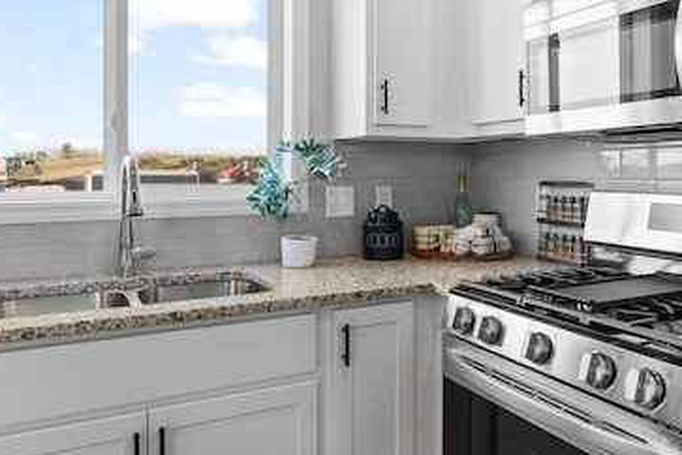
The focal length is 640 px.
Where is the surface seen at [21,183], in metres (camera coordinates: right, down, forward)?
(-1.07, -0.15, 2.23)

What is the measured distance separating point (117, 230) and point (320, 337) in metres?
0.86

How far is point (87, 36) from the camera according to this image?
2295 mm

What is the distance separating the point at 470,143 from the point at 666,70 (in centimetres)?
129

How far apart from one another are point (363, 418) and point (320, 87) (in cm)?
127

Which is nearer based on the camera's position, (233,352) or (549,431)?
(549,431)

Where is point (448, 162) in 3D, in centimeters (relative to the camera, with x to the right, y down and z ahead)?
(47, -29, 274)

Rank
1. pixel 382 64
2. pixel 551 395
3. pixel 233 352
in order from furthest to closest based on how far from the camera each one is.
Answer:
pixel 382 64 > pixel 233 352 > pixel 551 395

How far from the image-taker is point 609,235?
1984mm

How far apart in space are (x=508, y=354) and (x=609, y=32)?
0.88 metres

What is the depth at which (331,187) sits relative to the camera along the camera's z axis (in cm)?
253

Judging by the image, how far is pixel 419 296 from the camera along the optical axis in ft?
6.45

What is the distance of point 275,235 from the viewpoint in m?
2.47

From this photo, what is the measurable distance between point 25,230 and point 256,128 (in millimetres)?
885

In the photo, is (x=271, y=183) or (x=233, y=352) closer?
(x=233, y=352)

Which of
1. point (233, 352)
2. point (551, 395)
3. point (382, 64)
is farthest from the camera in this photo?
point (382, 64)

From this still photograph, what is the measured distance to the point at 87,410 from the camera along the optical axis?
5.25 ft

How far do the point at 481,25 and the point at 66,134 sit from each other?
4.97ft

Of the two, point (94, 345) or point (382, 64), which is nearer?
point (94, 345)

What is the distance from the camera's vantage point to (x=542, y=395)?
1.45m

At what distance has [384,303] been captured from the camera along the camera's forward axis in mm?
1911

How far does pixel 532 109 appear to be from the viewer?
1.88m

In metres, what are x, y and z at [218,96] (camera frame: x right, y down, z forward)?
(-0.47, -0.51, 2.49)
